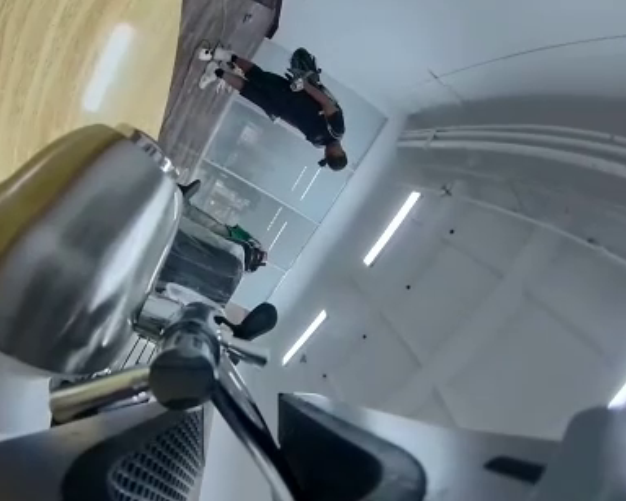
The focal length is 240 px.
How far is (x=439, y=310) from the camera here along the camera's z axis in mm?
3259

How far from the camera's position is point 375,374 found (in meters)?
3.45

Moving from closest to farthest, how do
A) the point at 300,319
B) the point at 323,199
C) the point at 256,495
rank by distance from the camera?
the point at 256,495, the point at 323,199, the point at 300,319

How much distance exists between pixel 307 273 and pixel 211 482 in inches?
146.52

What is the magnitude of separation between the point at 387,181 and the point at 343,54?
2184 millimetres

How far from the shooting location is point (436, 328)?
124.18 inches

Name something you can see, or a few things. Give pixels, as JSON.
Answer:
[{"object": "hinge knob", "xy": [185, 374]}]

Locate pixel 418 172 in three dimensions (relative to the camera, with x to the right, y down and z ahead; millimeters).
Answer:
(1965, -1429, 4570)

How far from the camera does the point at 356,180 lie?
4354 mm

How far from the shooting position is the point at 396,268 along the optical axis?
4.26m

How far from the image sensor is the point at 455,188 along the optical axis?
3.83 metres

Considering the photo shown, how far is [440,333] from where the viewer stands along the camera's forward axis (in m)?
3.06

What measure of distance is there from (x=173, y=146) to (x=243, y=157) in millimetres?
1653

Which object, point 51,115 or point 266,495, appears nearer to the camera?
point 51,115

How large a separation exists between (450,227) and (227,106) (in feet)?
12.64

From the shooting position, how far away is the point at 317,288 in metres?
4.81

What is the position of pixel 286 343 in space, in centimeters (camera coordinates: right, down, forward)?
(-51.2, 198.1, 502.4)

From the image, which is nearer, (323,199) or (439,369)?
(439,369)
